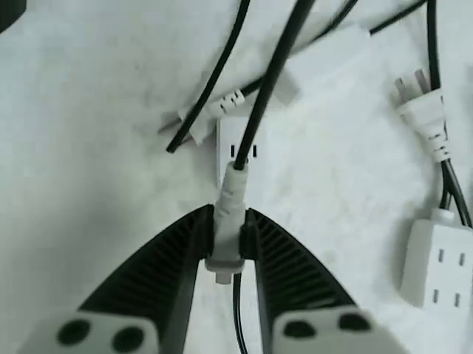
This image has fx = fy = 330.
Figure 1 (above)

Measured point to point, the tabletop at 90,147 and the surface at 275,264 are 0.144 m apart.
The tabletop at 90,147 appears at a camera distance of 0.198 m.
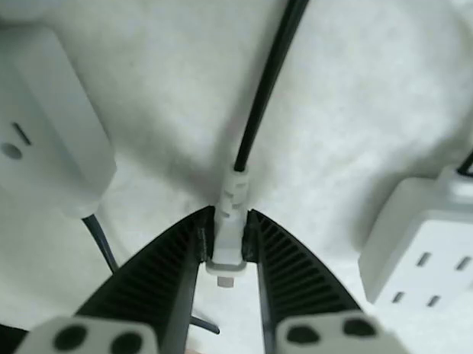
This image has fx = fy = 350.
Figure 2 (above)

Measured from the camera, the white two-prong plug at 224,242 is 0.121 m away.
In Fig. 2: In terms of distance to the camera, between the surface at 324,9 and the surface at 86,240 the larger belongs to the surface at 86,240.
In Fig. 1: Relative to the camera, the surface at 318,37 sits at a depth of 0.196 m.
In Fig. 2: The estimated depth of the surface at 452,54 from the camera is 0.083 m.
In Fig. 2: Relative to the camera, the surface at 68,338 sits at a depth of 0.070 m.
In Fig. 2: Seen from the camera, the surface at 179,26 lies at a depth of 0.085 m.
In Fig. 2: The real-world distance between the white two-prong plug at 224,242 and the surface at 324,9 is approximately 0.078 m.
